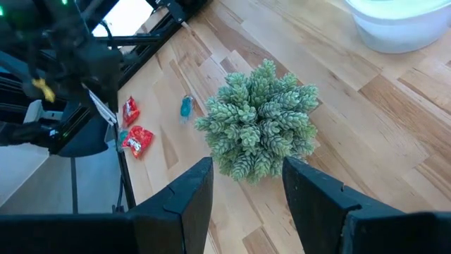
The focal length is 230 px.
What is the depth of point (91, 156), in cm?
226.9
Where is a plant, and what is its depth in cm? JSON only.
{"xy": [261, 130], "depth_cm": 25.2}
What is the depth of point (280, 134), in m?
0.256
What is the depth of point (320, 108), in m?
0.348
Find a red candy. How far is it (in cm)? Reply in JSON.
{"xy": [138, 138], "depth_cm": 53.7}
